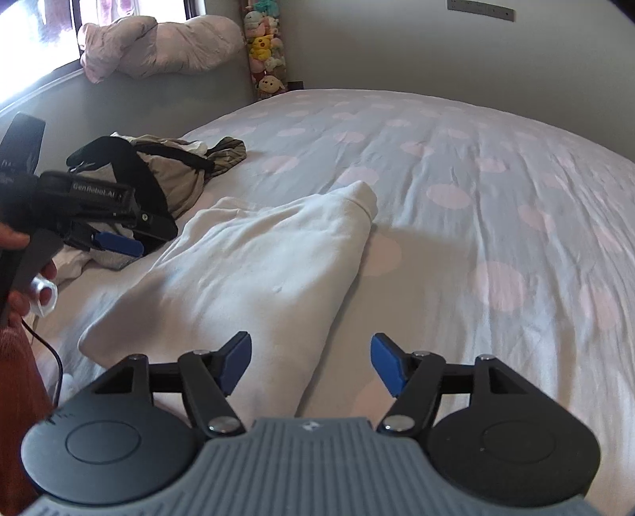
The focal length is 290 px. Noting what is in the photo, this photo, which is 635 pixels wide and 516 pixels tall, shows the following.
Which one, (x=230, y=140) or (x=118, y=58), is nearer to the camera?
(x=230, y=140)

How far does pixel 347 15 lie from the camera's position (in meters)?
1.461

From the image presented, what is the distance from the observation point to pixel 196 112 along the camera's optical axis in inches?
65.27

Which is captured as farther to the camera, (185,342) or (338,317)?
(338,317)

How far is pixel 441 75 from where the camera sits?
1.474 m

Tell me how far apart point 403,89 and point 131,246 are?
6.530 ft

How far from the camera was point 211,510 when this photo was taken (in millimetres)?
33

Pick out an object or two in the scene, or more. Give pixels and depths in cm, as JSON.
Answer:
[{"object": "dotted bedspread", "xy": [476, 199], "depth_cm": 39.3}]

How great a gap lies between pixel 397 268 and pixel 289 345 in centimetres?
15.4

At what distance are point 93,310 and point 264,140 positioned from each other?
0.518 metres

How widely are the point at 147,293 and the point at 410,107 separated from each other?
35.97 inches

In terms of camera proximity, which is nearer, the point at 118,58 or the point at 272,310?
the point at 272,310

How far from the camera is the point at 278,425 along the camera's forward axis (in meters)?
0.057

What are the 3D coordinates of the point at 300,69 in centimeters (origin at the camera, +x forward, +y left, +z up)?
(190.7, 8.7, 151.2)

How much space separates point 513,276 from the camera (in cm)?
27.3

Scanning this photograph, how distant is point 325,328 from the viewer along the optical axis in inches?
9.14

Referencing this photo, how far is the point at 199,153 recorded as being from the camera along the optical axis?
53.8 cm

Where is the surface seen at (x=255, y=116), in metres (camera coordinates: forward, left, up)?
(0.878, 0.187, 0.497)
